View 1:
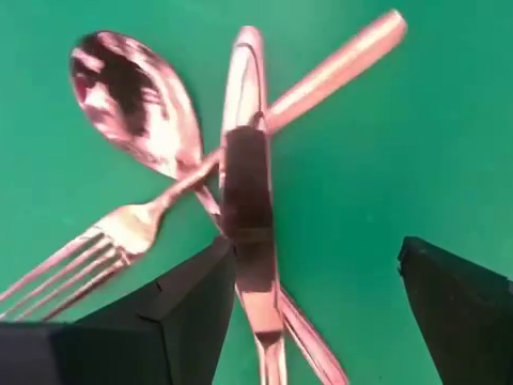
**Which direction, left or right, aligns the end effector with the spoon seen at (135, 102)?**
left

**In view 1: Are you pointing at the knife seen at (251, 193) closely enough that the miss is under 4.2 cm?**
yes

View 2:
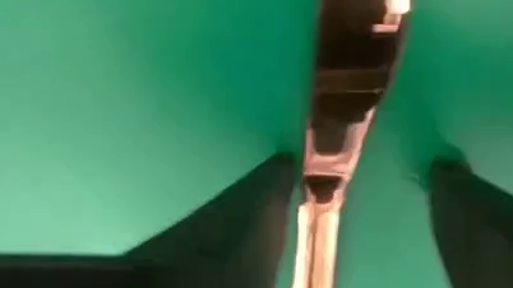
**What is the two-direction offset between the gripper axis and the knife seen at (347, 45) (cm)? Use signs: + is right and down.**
-0.4, -3.4

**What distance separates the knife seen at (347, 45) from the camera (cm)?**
9.4

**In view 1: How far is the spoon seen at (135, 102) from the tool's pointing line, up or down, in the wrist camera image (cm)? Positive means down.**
-4.5

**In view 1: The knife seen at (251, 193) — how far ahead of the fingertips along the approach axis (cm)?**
2.1

